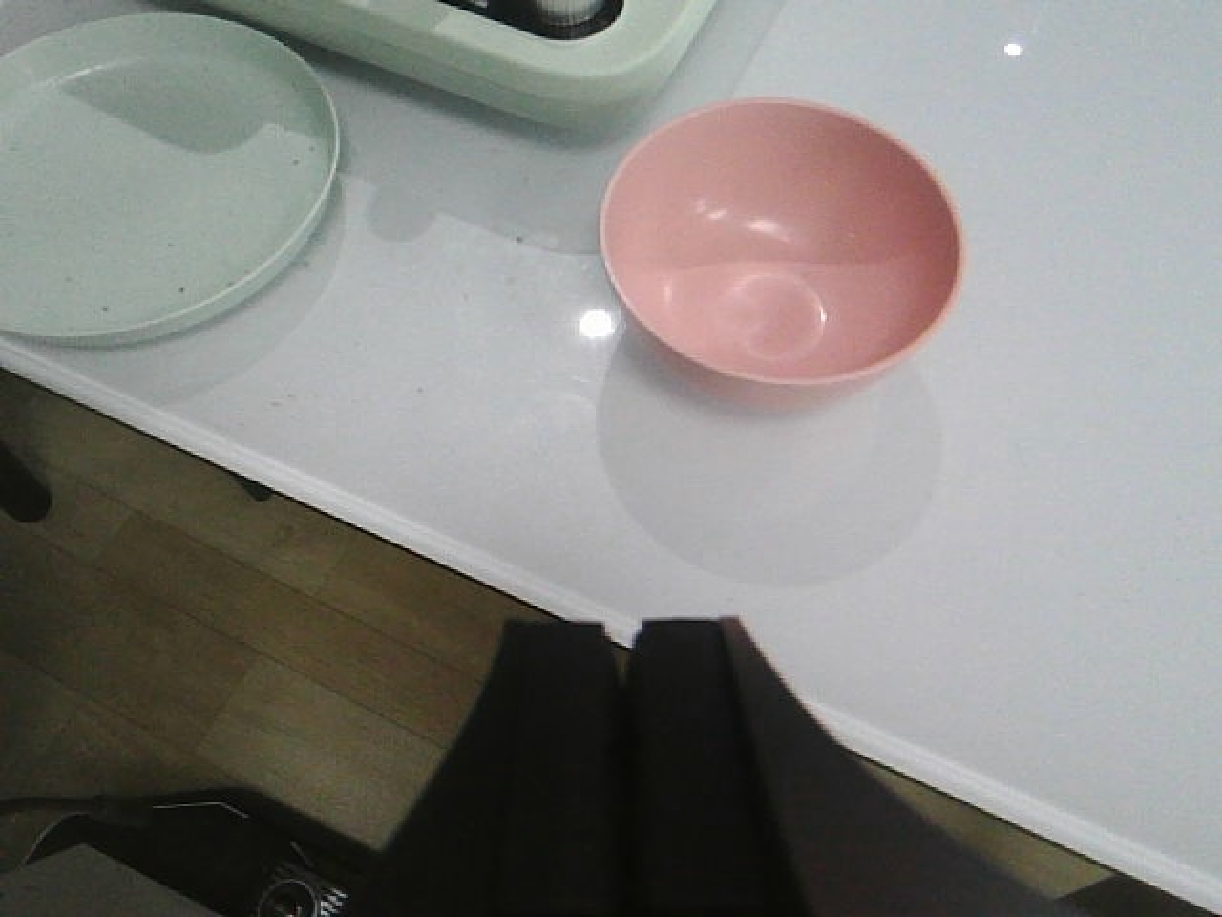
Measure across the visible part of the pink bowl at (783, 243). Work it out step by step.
True size ~ 13.4 cm
Edges: (602, 242), (959, 242)
Size in pixels = 959 - 602 = 357 px
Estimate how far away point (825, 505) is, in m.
0.36
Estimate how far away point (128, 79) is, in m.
0.45
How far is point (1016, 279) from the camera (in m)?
0.41
